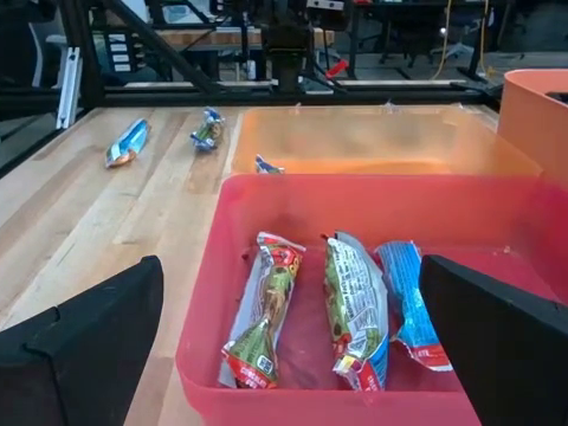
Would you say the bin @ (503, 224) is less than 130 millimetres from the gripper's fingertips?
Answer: No
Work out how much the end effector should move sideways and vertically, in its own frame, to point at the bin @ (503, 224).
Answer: Right: 180 millimetres; down: 62 millimetres
